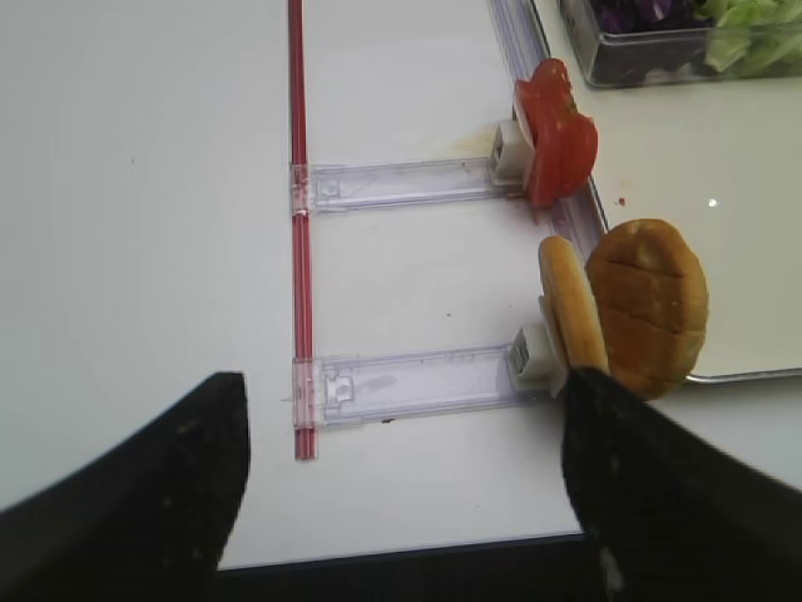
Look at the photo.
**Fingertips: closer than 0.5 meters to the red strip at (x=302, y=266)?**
yes

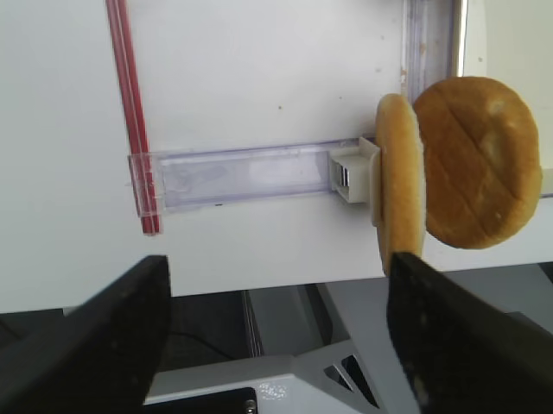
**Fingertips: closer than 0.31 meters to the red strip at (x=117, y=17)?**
yes

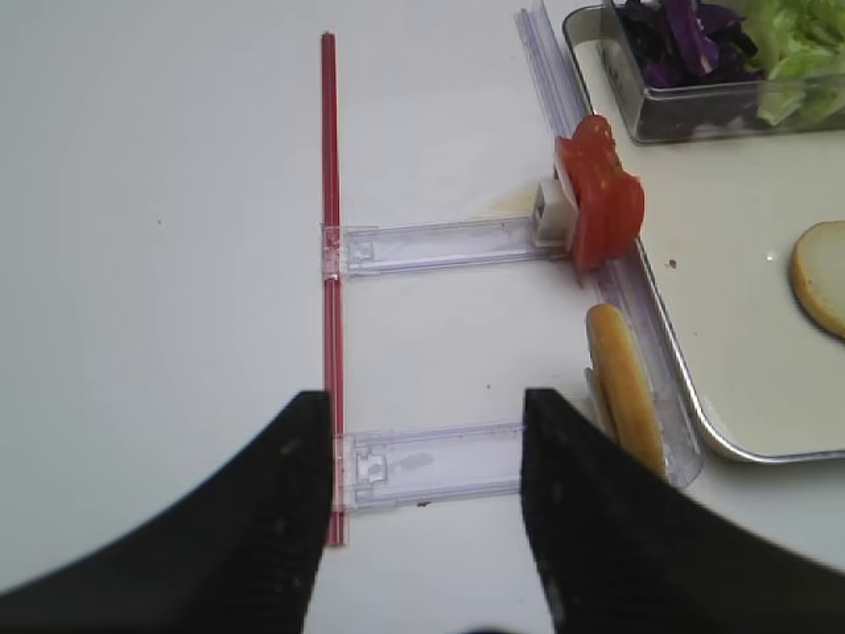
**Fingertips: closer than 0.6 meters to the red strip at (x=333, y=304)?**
yes

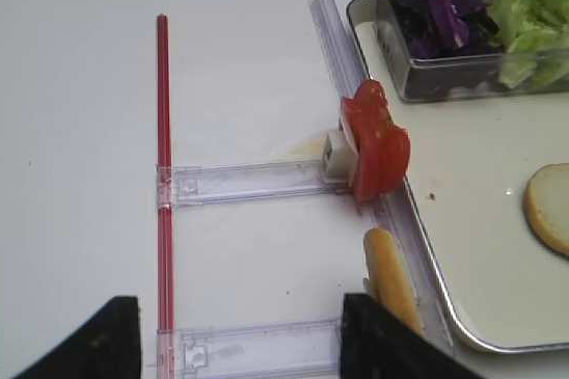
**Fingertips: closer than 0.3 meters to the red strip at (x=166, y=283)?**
yes

